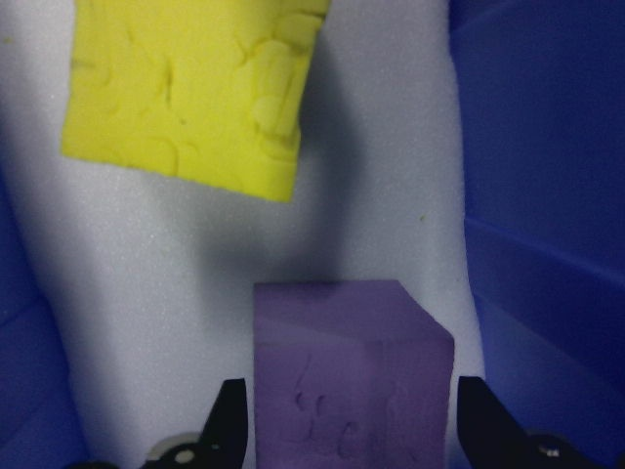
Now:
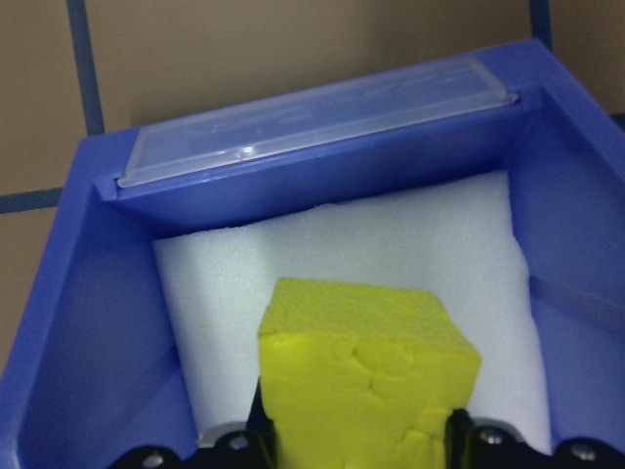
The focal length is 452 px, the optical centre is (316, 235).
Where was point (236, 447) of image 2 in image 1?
on the gripper
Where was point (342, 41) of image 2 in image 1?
out of view
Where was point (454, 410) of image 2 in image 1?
on the gripper
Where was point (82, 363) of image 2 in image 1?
out of view
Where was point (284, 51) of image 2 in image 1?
out of view
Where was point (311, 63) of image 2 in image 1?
out of view
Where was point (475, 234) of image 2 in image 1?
out of view
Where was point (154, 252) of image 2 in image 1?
out of view
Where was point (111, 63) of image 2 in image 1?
out of view
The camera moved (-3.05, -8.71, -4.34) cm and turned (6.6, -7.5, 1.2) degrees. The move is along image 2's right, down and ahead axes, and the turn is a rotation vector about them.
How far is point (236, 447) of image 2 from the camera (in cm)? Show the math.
Same point in image 1: it moves with the camera, so can't triangulate
Estimated depth ≈ 11.0 cm
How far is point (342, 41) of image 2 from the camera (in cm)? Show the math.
Same point in image 1: out of view, so can't triangulate
Estimated depth ≈ 23.3 cm
